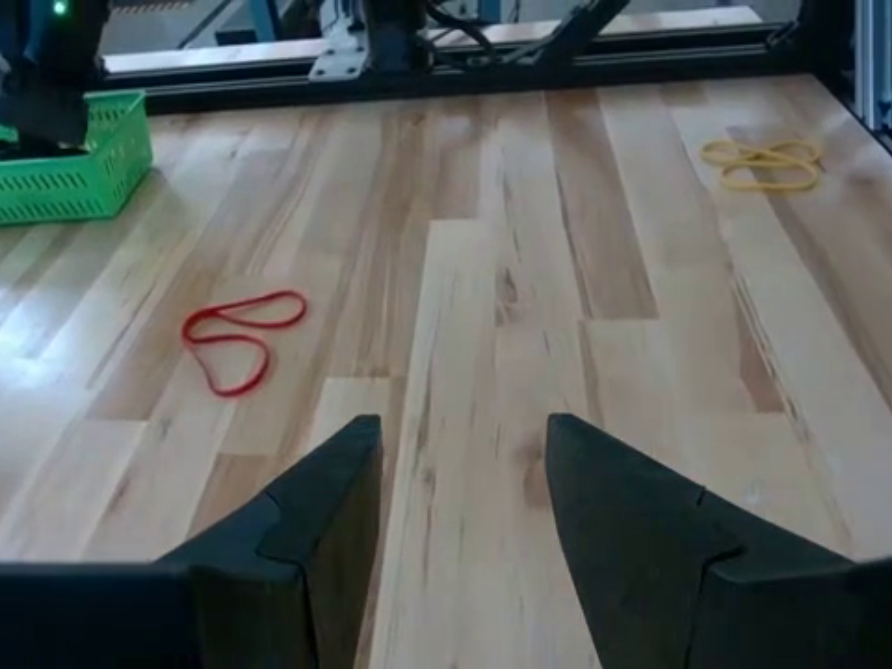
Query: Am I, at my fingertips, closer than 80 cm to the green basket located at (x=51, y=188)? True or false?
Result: true
